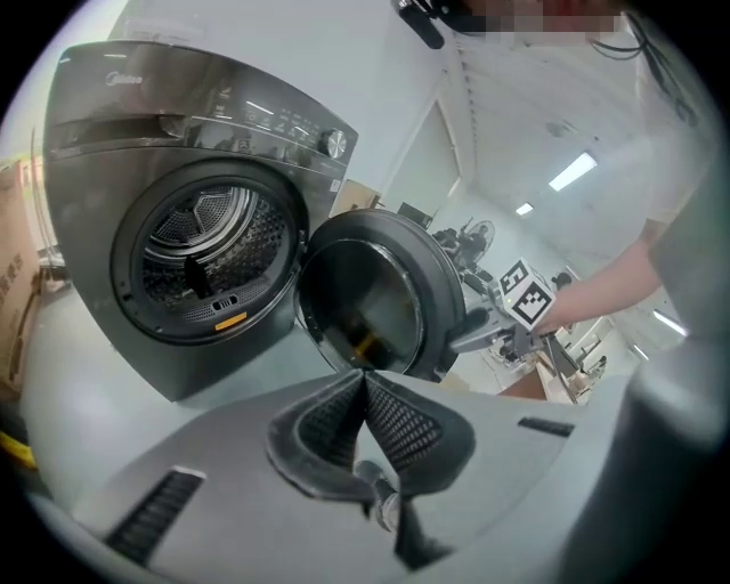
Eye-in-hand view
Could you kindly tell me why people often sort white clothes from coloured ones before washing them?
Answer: People sort them so that dye from the coloured clothes doesn't stain the white ones.
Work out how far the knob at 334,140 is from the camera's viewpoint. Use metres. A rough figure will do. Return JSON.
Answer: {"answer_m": 0.3}
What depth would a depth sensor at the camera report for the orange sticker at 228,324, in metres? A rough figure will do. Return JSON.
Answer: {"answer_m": 0.4}
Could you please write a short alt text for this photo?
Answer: A fisheye view past a gripper's jaws towards a dark front-loading laundry machine in a bright room.
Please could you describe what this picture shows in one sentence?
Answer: A dark front-loading laundry machine stands with its round door open, while a person on the right holds a device with black-and-white markers near the door and a gripper's black fingertips appear in the foreground.
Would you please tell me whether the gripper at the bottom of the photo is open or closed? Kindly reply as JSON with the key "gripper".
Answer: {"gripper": "closed"}
